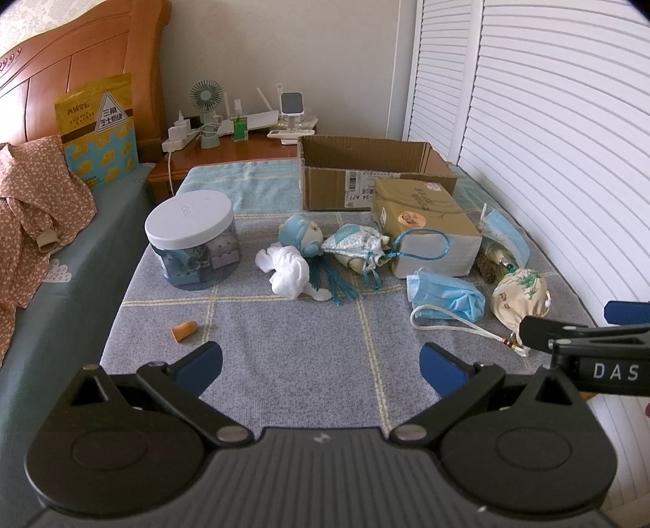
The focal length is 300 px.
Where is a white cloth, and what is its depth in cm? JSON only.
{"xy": [287, 270], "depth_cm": 27.5}
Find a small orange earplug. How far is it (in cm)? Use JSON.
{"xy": [185, 330], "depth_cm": 25.7}
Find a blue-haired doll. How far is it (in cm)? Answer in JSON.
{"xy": [303, 236], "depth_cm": 32.1}
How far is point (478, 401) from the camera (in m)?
0.07
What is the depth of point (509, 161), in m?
0.45
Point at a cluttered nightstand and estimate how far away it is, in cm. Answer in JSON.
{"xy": [228, 142], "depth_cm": 83.4}
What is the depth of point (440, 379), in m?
0.11
